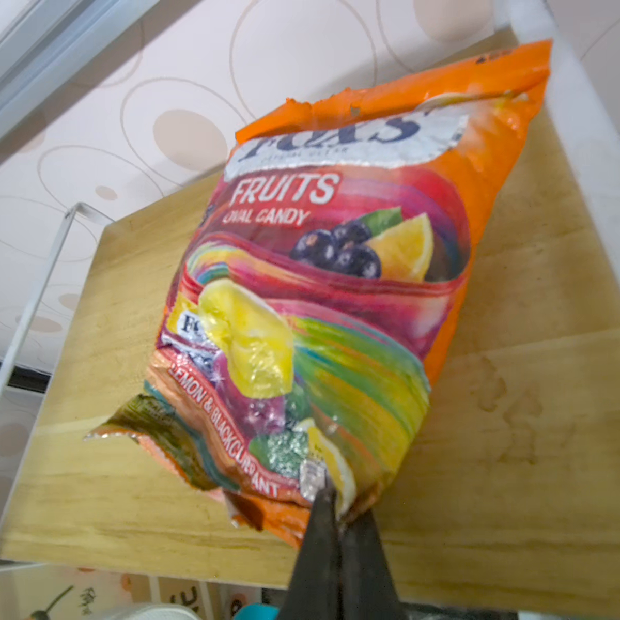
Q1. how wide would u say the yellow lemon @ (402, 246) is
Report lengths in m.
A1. 0.015 m

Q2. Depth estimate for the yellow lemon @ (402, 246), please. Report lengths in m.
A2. 0.090 m

